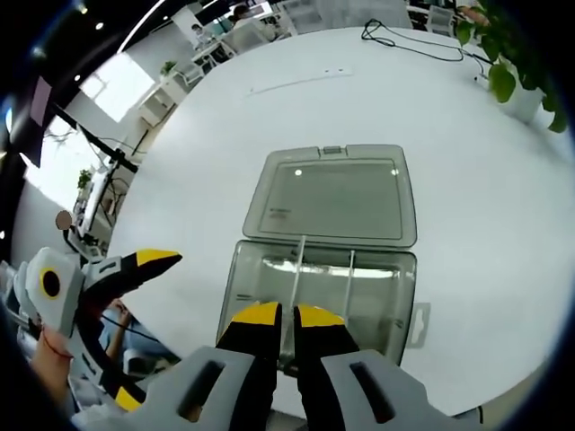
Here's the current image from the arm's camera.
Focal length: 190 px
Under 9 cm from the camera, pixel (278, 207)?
nope
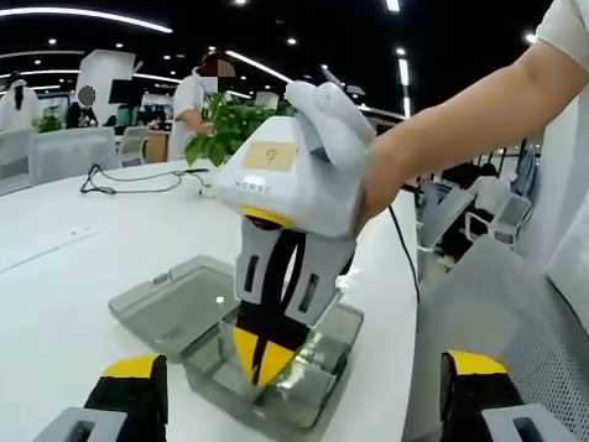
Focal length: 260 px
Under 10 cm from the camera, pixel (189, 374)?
nope
